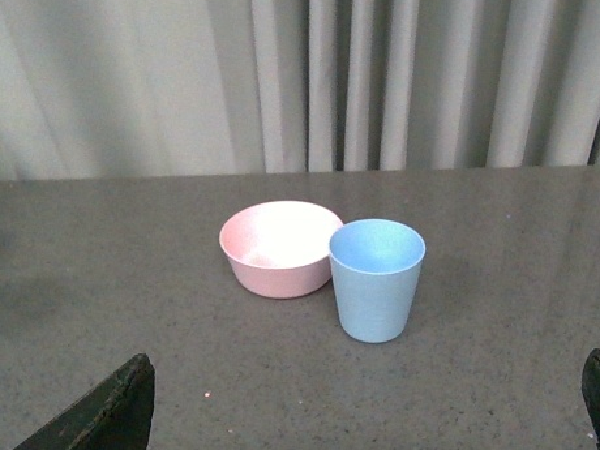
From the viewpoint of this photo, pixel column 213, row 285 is 20.3 in away.
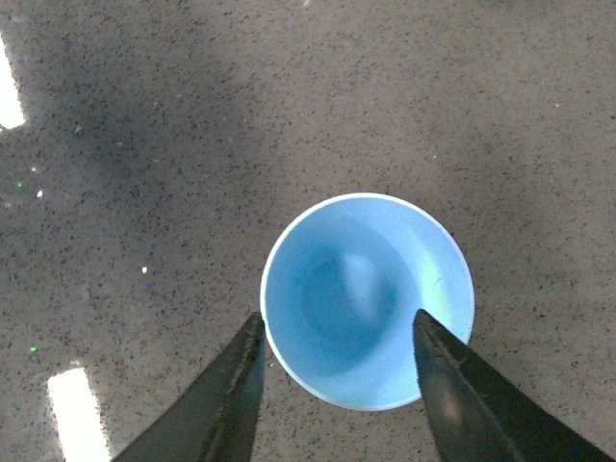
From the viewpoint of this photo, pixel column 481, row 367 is 3.0 in away.
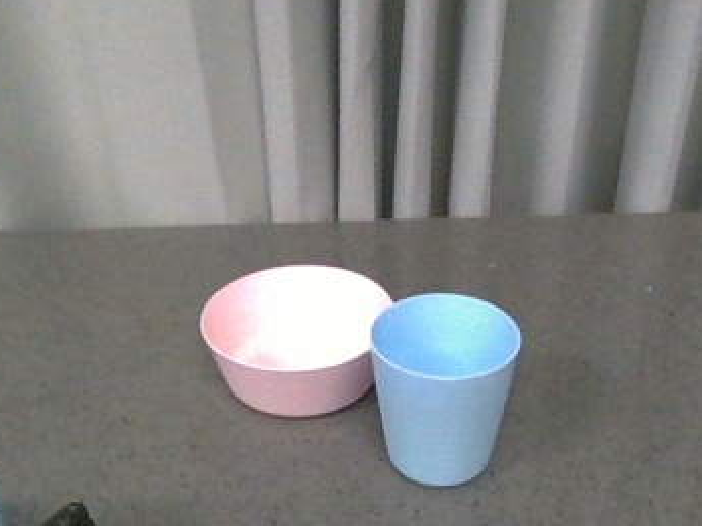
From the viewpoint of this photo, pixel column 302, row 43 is 25.5 in away.
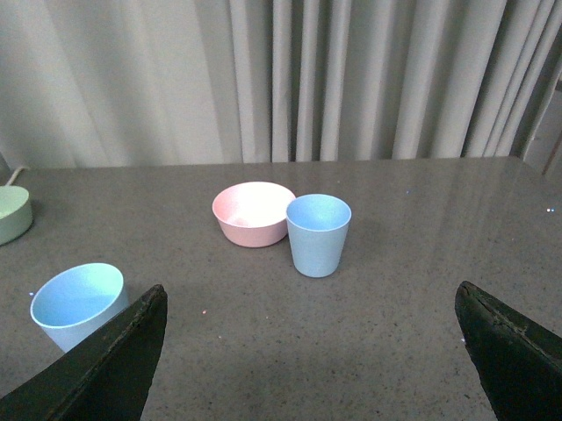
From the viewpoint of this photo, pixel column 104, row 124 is 26.6 in away.
